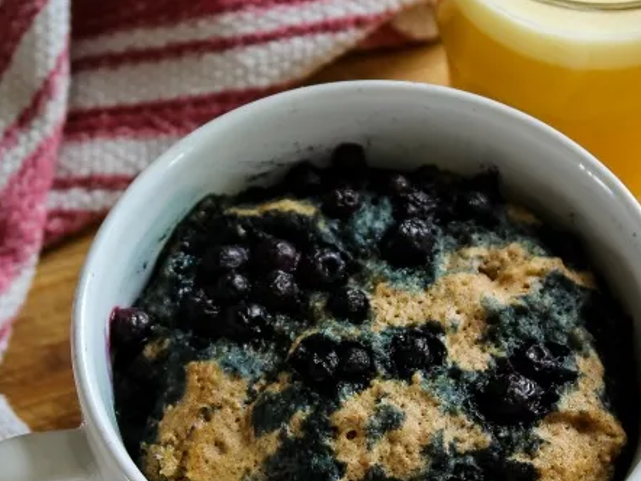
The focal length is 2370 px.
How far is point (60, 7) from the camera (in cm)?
56.9
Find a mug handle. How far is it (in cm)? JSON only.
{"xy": [22, 480], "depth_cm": 45.0}
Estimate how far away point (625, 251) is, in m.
0.471
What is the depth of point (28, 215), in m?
0.559
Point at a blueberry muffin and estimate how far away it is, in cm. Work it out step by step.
Position in the image: (377, 374)
Edges: (112, 344), (634, 404)
Span in the image = sqrt((634 - 112)^2 + (404 - 344)^2) = 525 px
Physical span: about 10.2 cm
Distance from the camera = focal length * physical span / span in the image = 2370 * 10.2 / 525 = 46.0 cm
